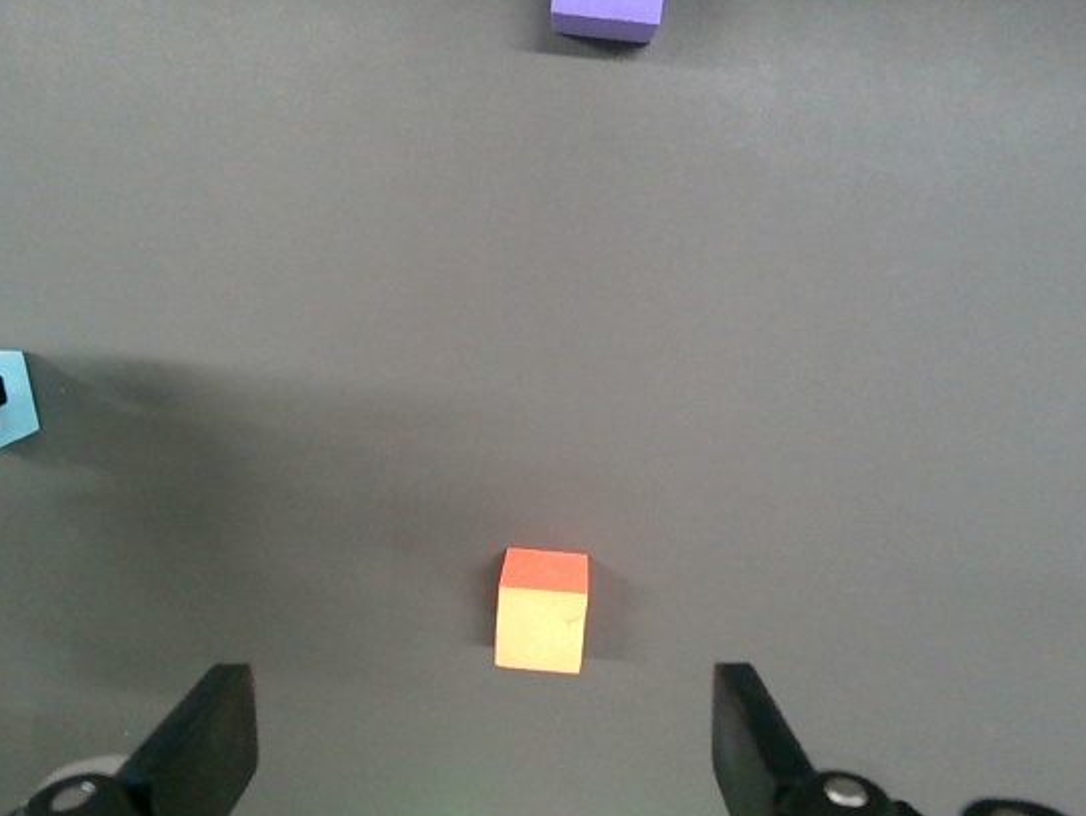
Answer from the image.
The length of the orange block located at [544, 610] is about 8.4 cm.
The real-world width of the orange block located at [544, 610] is close to 6.0 cm.
The distance between the lens and the blue block located at [15, 396] is 55.8 cm.
The z-distance from the camera to the orange block located at [544, 610] is 52.6 cm.
